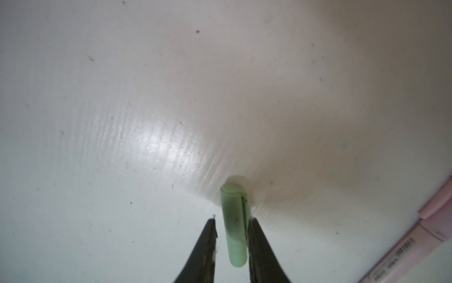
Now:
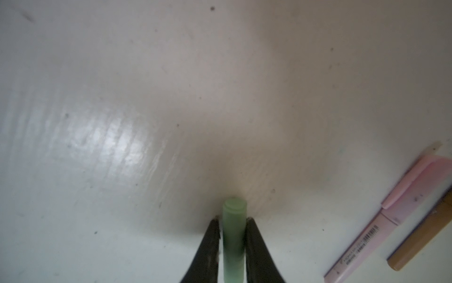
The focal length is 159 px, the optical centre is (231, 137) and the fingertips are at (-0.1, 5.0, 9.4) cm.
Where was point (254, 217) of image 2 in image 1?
[257, 215]
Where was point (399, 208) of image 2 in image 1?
[441, 220]
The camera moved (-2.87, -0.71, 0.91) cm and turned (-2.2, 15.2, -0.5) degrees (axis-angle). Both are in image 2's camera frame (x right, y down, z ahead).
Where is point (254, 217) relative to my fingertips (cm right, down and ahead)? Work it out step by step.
Match in image 1: (257, 215)
Lens distortion: small
Corrected for the turn = (257, 215) rotated by (2.2, -15.2, 0.5) degrees = (214, 207)
Parallax in x = 214 − 254 = -40 px
Pixels from centre = 214 − 231 = -17 px
Depth = (focal length × move right − pixels from centre × move ahead) / parallax = (159 × (-2.87) − (-17) × 0.91) / (-40) = (-456.33 − (-15.47)) / (-40) = -440.86 / (-40) = 11.0 cm
Right of the camera ≈ 1.6 cm
Down from the camera ≈ 5.2 cm
Offset = (right, down, depth) − fingertips = (1.6, 5.2, 11.0) − (-0.1, 5.0, 9.4) = (1.7, 0.2, 1.6) cm
Is that point where the fingertips would close? maybe
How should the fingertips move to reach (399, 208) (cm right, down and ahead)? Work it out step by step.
Match in image 1: (441, 220)
Lens distortion: small
Corrected for the turn = (441, 220) rotated by (2.2, -15.2, 0.5) degrees = (351, 195)
Parallax in x = 351 − 399 = -48 px
Pixels from centre = 351 − 231 = 120 px
Depth = (focal length × move right − pixels from centre × move ahead) / parallax = (159 × (-2.87) − 120 × 0.91) / (-48) = (-456.33 − 109.2) / (-48) = -565.53 / (-48) = 11.8 cm
Right of the camera ≈ 12.4 cm
Down from the camera ≈ 5.0 cm
Offset = (right, down, depth) − fingertips = (12.4, 5.0, 11.8) − (-0.1, 5.0, 9.4) = (12.5, 0.0, 2.4) cm
Is that point where the fingertips would close? no
